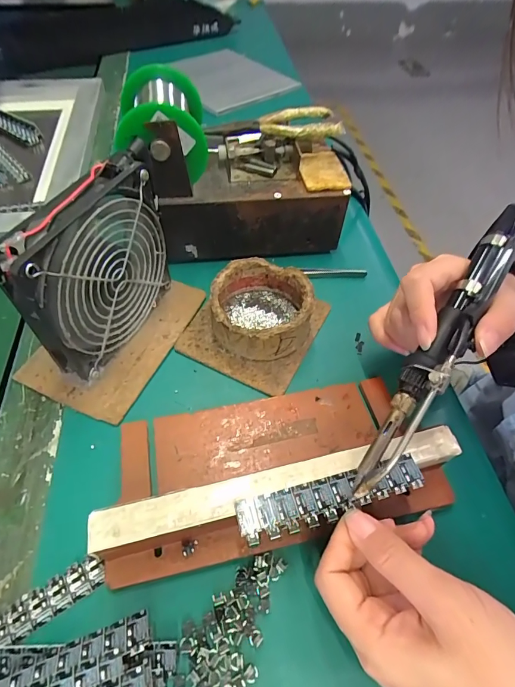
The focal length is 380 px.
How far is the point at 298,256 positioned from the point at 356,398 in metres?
0.171

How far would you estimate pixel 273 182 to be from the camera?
34.8cm

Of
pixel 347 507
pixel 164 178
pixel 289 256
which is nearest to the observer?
pixel 347 507

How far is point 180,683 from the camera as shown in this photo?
19.3cm

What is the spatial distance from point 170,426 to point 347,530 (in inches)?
5.37

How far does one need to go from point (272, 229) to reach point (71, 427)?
0.791 ft

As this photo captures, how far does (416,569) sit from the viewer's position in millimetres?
176

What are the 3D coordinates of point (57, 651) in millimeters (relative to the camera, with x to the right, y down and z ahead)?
(-99, 153, 190)

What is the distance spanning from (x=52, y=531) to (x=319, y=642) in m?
0.169

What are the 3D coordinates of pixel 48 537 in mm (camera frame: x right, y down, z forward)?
(-129, 120, 235)

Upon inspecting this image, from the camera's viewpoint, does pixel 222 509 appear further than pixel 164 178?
No

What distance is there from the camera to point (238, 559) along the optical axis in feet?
0.741

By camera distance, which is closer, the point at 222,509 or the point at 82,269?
the point at 222,509

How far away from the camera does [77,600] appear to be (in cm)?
21.5

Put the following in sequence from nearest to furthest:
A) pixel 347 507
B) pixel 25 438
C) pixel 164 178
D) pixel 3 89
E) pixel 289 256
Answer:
pixel 347 507 → pixel 25 438 → pixel 164 178 → pixel 289 256 → pixel 3 89

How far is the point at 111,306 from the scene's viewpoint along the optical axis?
281 millimetres

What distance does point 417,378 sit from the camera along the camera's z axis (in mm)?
215

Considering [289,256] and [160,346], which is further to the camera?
[289,256]

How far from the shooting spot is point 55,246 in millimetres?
216

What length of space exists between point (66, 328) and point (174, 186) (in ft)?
0.499

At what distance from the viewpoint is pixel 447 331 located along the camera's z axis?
22.7cm

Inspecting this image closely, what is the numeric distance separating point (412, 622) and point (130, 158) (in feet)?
0.994

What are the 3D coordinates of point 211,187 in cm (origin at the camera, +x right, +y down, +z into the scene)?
(-4.1, -14.0, 34.1)
